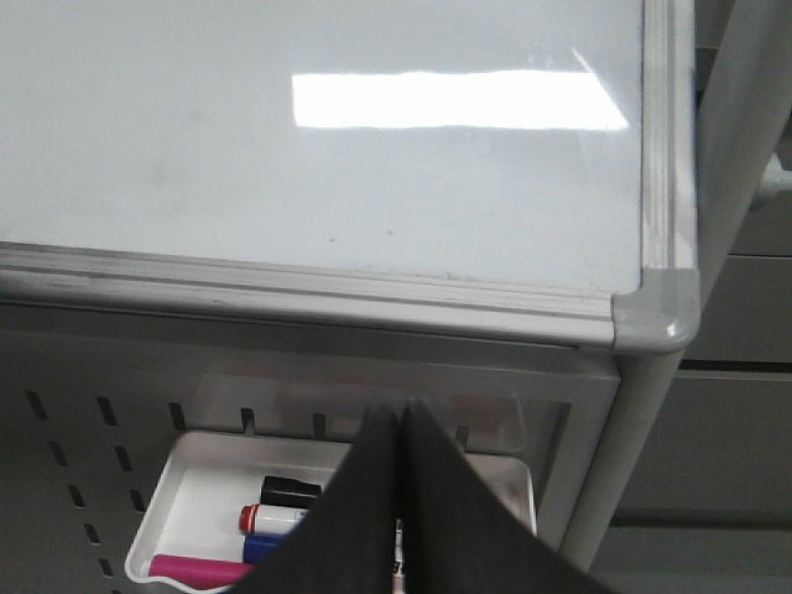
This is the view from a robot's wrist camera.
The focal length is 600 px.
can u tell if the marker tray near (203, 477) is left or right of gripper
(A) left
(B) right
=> (A) left
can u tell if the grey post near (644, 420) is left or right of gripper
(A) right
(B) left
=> (A) right
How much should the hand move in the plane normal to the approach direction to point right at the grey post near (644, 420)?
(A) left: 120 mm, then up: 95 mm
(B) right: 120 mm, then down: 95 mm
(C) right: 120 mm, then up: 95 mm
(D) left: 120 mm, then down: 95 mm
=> (B) right: 120 mm, then down: 95 mm
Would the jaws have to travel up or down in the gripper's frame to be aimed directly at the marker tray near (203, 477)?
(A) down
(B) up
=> (A) down
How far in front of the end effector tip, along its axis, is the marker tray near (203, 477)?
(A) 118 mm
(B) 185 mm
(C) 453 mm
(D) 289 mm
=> (B) 185 mm
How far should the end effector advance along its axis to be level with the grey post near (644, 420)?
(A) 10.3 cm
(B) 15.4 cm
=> (B) 15.4 cm
